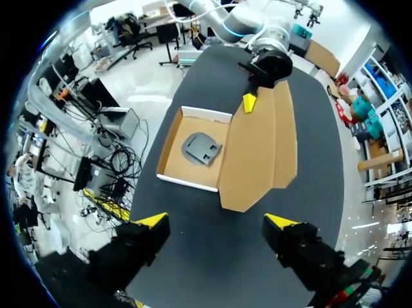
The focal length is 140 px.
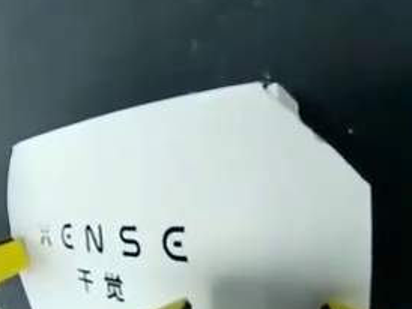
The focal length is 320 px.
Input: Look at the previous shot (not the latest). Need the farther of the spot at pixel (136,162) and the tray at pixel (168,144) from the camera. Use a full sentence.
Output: Between the spot at pixel (136,162) and the tray at pixel (168,144), the one lying at greater depth is the spot at pixel (136,162).
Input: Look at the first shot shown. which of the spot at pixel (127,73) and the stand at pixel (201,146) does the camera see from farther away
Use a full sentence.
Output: Given the spot at pixel (127,73) and the stand at pixel (201,146), the farther one from the lens is the spot at pixel (127,73).
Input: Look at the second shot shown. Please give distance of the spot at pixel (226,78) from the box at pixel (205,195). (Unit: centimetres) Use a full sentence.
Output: The estimated distance from the box at pixel (205,195) to the spot at pixel (226,78) is 7cm.
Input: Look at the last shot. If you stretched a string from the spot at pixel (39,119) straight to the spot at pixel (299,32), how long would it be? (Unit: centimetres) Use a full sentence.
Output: The spot at pixel (39,119) and the spot at pixel (299,32) are 23cm apart.
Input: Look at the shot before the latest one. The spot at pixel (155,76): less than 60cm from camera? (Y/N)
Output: N
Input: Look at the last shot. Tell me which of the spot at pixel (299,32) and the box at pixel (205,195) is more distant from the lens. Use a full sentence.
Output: Of the pair the spot at pixel (299,32) and the box at pixel (205,195), the one farther out is the spot at pixel (299,32).
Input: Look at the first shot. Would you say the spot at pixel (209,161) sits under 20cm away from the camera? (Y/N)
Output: N
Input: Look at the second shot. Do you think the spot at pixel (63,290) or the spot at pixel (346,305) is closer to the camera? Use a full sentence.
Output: Of the spot at pixel (63,290) and the spot at pixel (346,305), the one in front from the camera's view is the spot at pixel (346,305).
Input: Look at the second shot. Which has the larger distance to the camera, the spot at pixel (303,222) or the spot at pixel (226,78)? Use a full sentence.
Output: Between the spot at pixel (303,222) and the spot at pixel (226,78), the object deeper in the scene is the spot at pixel (226,78).
